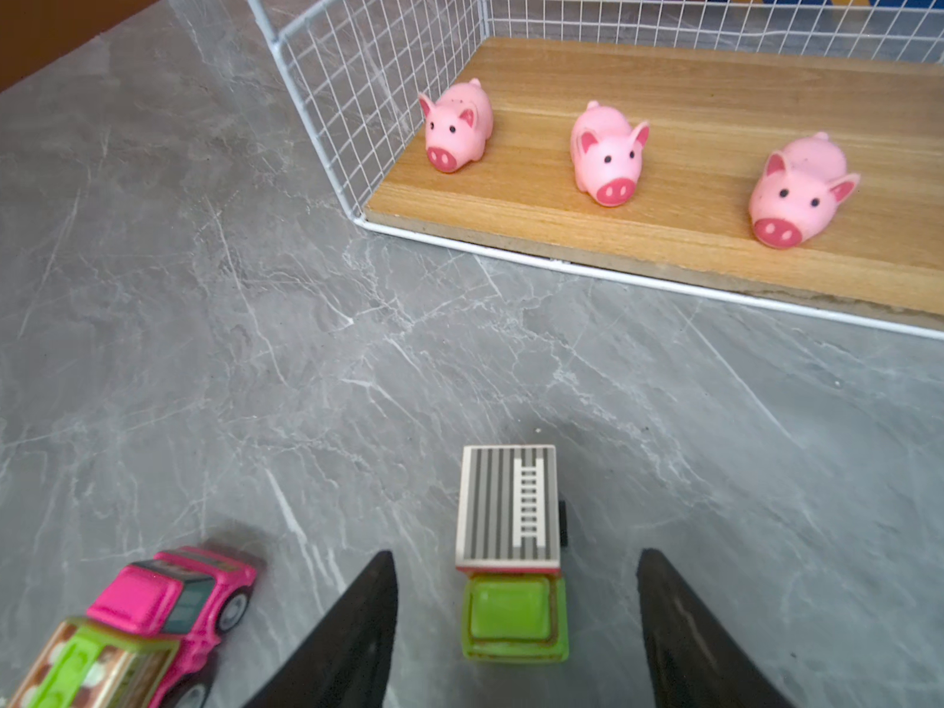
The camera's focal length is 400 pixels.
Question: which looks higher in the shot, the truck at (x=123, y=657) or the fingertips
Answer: The fingertips are higher in the shot.

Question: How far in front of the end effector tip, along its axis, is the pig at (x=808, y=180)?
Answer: Approx. 100 mm.

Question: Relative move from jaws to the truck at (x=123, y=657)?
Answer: You'd move 94 mm to the left, 20 mm down and 7 mm back.

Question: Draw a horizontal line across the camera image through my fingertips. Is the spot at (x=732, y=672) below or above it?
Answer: The spot at (x=732, y=672) appears below the fingertips in the camera image.

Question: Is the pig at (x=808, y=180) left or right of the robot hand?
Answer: My answer: right.

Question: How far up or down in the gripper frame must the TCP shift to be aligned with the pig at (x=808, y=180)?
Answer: Just 71 mm up.

